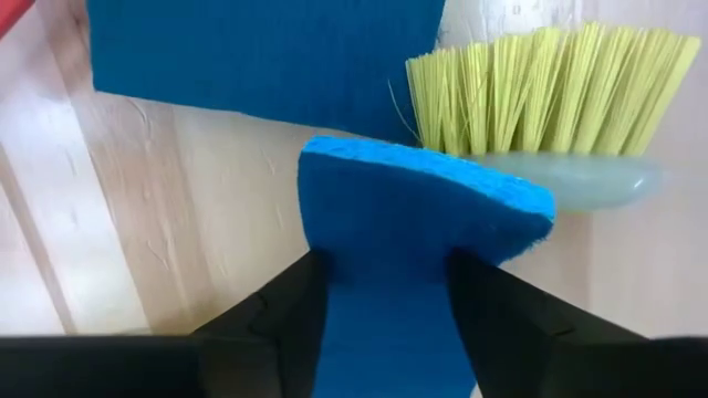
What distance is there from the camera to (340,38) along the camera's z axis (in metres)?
0.127

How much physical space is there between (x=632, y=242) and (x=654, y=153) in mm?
35

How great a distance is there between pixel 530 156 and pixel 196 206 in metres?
0.139

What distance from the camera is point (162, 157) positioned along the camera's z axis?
0.525ft

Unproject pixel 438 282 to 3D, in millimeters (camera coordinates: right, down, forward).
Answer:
(25, 25, 106)

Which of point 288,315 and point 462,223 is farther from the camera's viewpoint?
point 462,223

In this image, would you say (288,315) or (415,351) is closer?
(288,315)

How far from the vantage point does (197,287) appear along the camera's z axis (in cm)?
17.3

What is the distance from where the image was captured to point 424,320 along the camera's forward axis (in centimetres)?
11.4

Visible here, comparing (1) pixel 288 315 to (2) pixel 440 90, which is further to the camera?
(2) pixel 440 90

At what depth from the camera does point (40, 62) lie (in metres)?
0.158

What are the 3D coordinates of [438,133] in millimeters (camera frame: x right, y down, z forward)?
(29, -22, 120)

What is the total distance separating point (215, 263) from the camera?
169 mm

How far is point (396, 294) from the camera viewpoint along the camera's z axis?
0.110 metres

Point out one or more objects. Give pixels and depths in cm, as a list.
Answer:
- blue sponge [426, 221]: 9.5 cm
- yellow-green brush [552, 93]: 11.2 cm

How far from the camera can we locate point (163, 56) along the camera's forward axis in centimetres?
13.8

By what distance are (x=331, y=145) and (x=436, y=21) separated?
6.6 centimetres

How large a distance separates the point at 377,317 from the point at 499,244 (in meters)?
0.045
